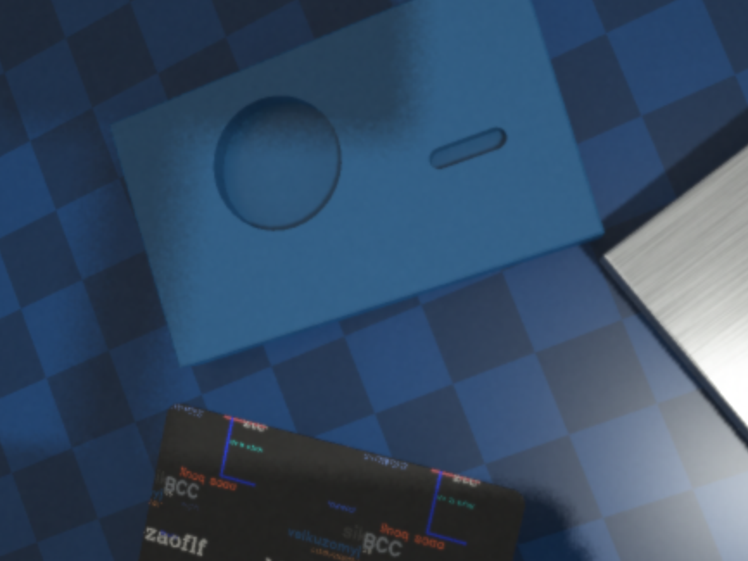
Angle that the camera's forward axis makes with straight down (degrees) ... 11°
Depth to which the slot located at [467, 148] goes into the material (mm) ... 4 millimetres
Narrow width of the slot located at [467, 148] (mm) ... 4 millimetres
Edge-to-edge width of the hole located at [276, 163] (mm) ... 29 millimetres
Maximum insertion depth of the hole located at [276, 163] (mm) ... 6 millimetres
